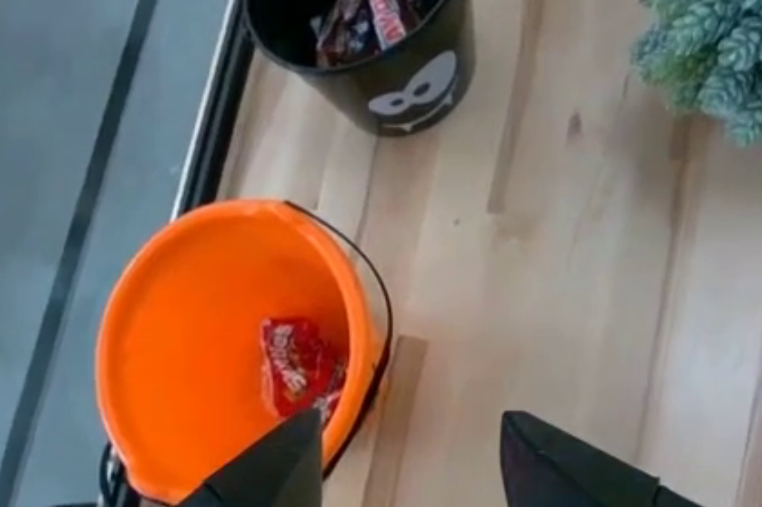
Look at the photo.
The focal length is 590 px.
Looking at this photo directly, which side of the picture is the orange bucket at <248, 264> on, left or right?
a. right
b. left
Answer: b
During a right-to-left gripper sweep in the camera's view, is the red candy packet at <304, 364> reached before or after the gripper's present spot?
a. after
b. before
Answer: a
